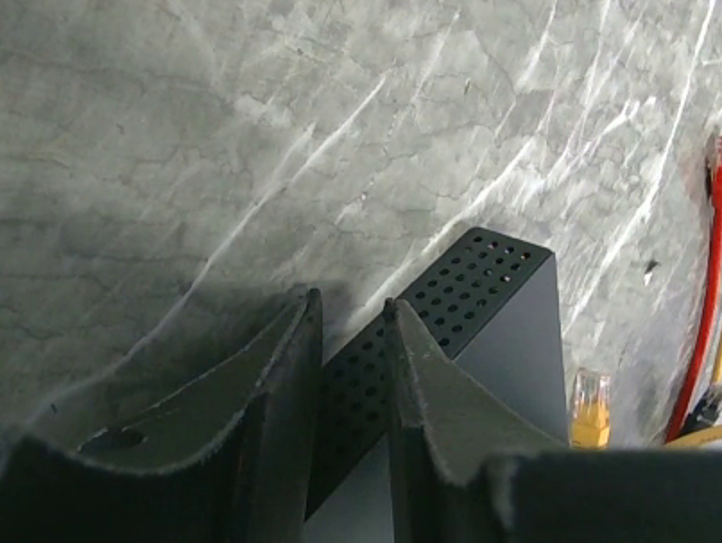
> Estimate how far from the lens the spot at pixel 547,310 is. [meters] No need to be exact. Tell me briefly.
Roughly 0.18 metres.
> What's the depth of the spot at pixel 368,13 in this frame, in meters? No need to be exact. Tell me briefly.
0.14 metres, roughly.
> Camera distance of the spot at pixel 341,187, in meters? No need to be exact. Tell me briefly.
Close to 0.15 metres.
> Please compare the spot at pixel 249,158 and the spot at pixel 122,56 and say which is nearer to the camera. Tell me briefly.
the spot at pixel 122,56
